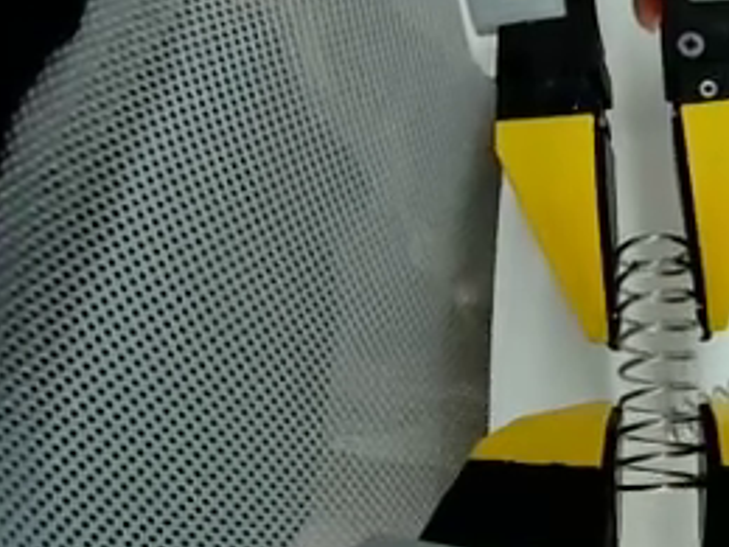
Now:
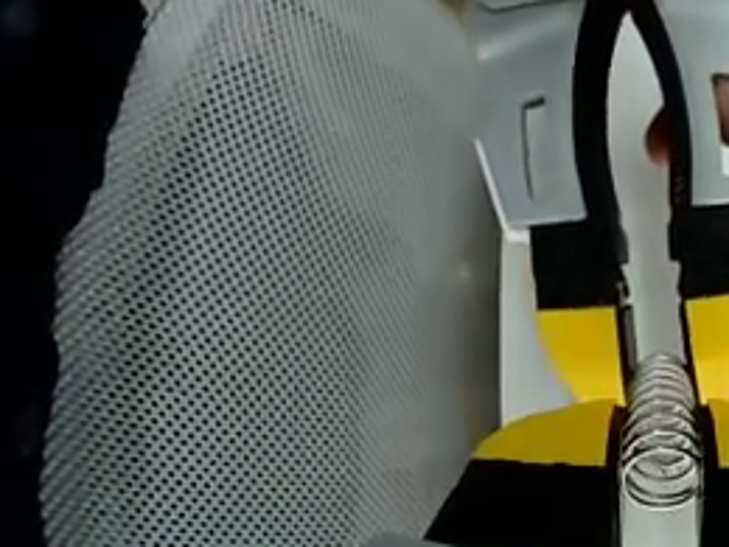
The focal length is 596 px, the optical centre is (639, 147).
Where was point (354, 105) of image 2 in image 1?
[353, 25]
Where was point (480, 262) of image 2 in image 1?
[477, 216]
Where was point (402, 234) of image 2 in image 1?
[393, 170]
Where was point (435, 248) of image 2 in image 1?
[429, 193]
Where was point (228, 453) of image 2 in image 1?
[170, 377]
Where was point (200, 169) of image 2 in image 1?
[181, 56]
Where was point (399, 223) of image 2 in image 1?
[391, 158]
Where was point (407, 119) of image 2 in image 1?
[408, 52]
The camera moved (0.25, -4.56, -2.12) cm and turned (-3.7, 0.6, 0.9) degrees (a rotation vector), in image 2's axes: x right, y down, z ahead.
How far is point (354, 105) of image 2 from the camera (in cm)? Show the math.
Same point in image 1: (353, 25)
Lens distortion: too large to triangulate
Estimated depth ≈ 24.4 cm
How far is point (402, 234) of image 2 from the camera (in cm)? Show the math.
Same point in image 1: (393, 170)
Lens distortion: too large to triangulate
Estimated depth ≈ 26.7 cm
